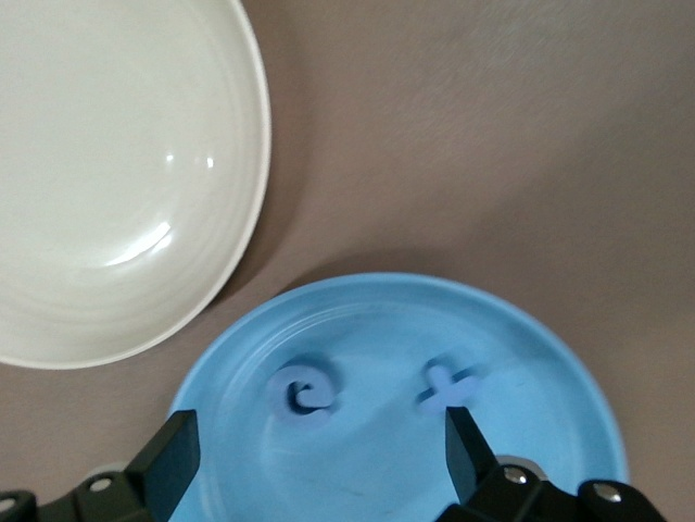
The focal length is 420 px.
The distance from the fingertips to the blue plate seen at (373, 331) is 45 mm.
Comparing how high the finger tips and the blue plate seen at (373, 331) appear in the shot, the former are lower.
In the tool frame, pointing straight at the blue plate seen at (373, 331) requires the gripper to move up.
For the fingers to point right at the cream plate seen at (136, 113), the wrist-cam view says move up.
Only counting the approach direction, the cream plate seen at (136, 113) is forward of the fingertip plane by 39 mm.
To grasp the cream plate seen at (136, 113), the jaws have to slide left.
